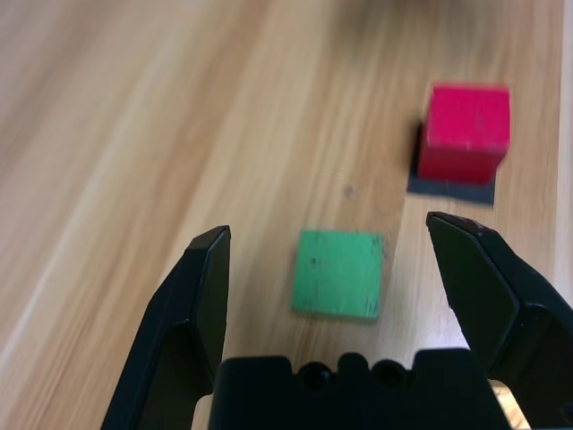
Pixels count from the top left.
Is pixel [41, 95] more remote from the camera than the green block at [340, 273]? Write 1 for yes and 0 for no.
1
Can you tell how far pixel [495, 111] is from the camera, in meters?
About 0.186 meters
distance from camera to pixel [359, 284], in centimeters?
About 16.6 centimeters
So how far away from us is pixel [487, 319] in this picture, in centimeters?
About 8.6 centimeters
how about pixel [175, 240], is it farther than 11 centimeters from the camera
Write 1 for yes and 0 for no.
1
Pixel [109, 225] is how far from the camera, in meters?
About 0.249 meters
